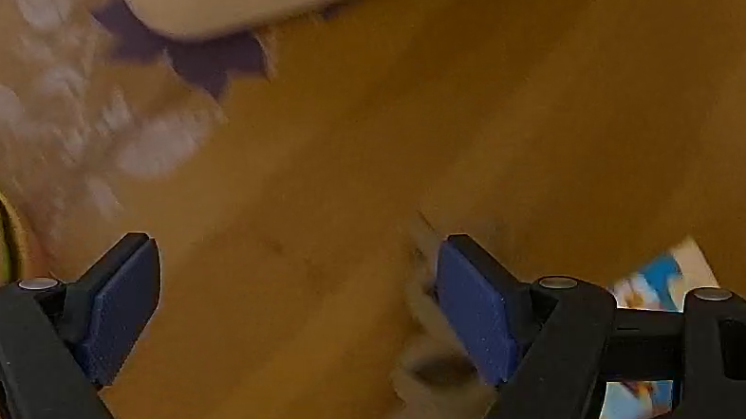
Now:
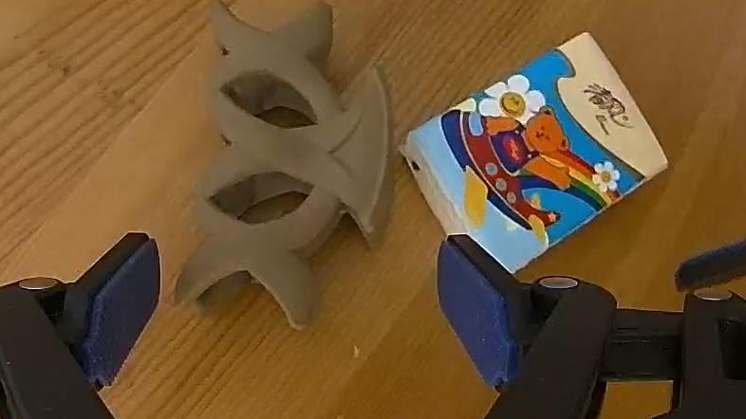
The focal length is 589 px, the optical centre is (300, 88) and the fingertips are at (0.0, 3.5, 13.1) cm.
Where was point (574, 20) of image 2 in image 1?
[685, 225]
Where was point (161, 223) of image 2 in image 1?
[358, 377]
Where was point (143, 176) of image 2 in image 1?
[343, 344]
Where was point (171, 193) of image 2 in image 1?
[367, 354]
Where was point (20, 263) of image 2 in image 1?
[234, 406]
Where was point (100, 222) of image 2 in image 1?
[300, 379]
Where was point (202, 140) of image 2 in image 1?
[393, 313]
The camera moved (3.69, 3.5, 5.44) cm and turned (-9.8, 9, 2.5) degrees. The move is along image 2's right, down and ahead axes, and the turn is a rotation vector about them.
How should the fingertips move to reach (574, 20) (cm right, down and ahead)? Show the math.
Same point in image 1: (685, 225)
Lens distortion: too large to triangulate
Depth by eye ≈ 18.3 cm
Right of the camera ≈ 9.3 cm
Down from the camera ≈ -2.3 cm
From the fingertips = (right, down, depth) - fingertips = (9.3, -2.3, 18.3) - (0.0, 3.5, 13.1) = (9.3, -5.8, 5.2) cm
Would the fingertips close on that exact spot? no
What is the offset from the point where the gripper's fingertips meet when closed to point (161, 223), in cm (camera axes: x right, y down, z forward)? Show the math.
Same point in image 1: (358, 377)
Lens distortion: too large to triangulate
Depth by eye ≈ 17.3 cm
Right of the camera ≈ -4.2 cm
Down from the camera ≈ 4.1 cm
From the fingertips = (right, down, depth) - fingertips = (-4.2, 4.1, 17.3) - (0.0, 3.5, 13.1) = (-4.2, 0.6, 4.2) cm
Would the fingertips close on that exact spot? no
